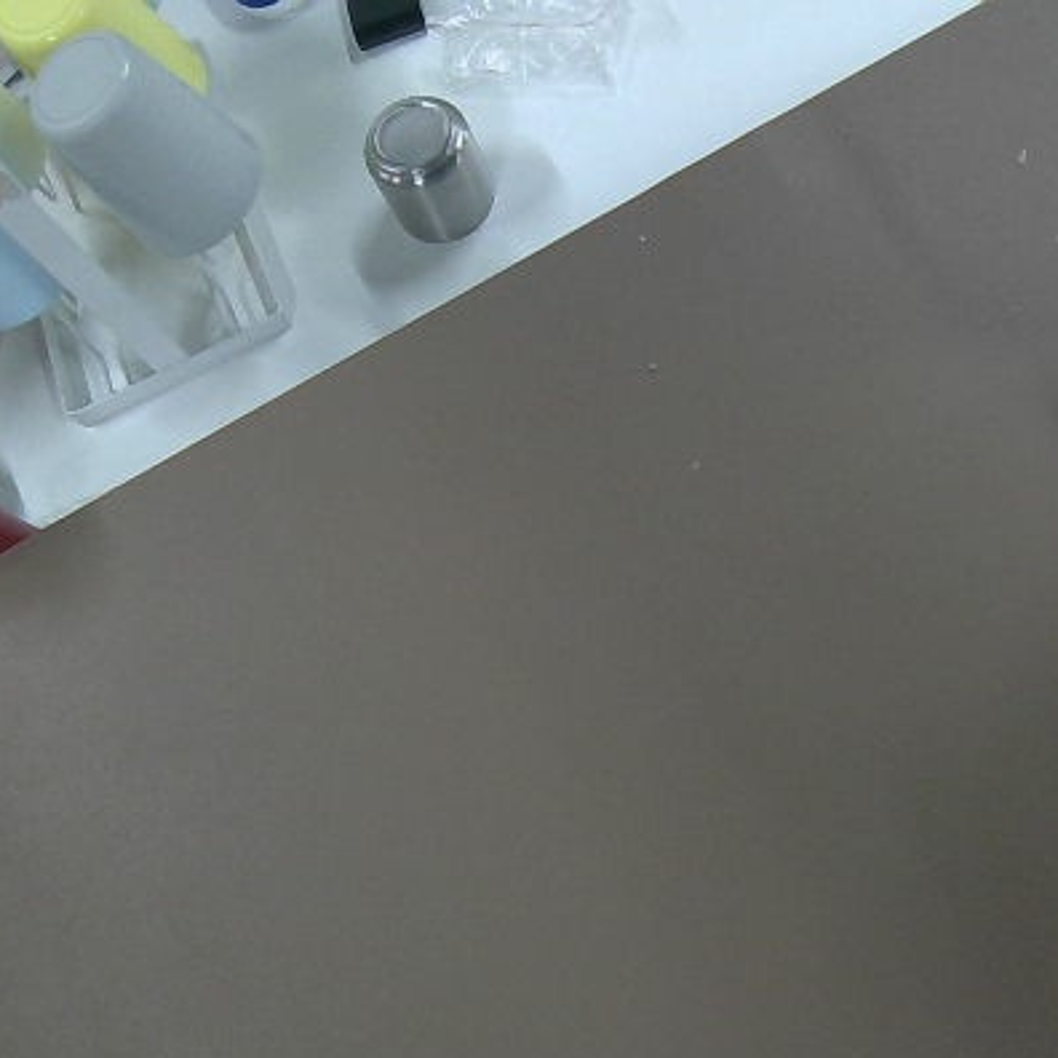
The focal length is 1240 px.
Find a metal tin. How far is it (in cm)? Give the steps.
Position in the image: (426, 161)
Opposite edges: (383, 192), (476, 145)
Apparent size = sqrt((476 - 383)**2 + (192 - 145)**2) = 104 px
Actual size ~ 5.3 cm
Distance from the camera = focal length * actual size / apparent size = 1240 * 5.3 / 104 = 63.2 cm
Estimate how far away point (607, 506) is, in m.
0.503
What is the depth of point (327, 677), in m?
0.503
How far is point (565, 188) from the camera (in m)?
0.669
